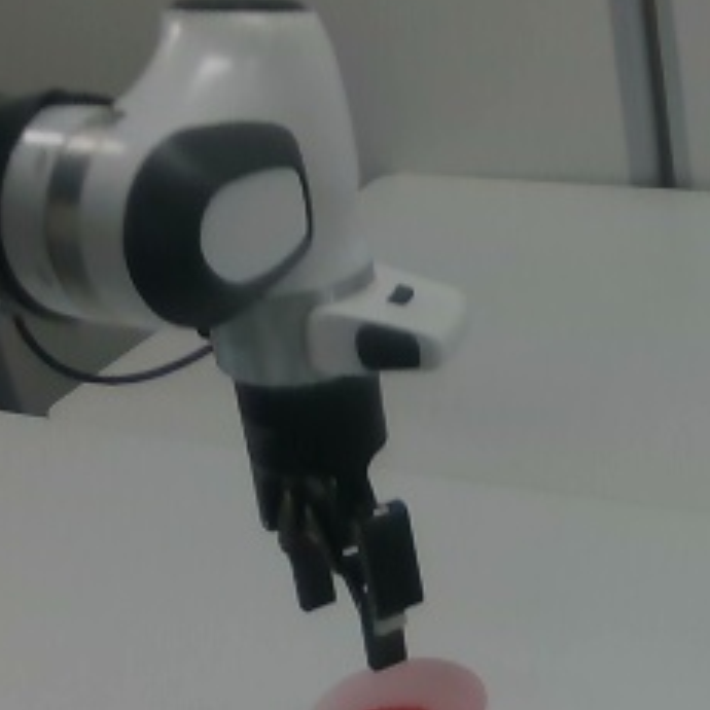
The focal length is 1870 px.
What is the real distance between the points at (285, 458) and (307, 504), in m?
0.04
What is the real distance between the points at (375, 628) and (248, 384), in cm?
14.6
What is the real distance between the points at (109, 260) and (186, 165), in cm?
5.4
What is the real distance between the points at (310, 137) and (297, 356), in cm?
10.8
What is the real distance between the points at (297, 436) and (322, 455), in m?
0.02
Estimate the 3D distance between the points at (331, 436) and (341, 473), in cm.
2.1
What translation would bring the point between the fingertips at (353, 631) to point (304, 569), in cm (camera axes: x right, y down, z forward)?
-3.1, -3.5, 1.6
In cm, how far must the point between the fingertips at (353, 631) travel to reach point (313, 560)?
5.1
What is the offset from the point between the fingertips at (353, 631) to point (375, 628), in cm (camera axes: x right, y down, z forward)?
1.9, -0.3, -5.2
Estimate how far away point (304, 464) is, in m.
0.97
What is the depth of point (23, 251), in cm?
84.0
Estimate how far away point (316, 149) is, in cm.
89.0
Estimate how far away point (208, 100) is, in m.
0.84
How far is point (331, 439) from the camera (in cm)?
96.3
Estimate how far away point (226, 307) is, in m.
0.86
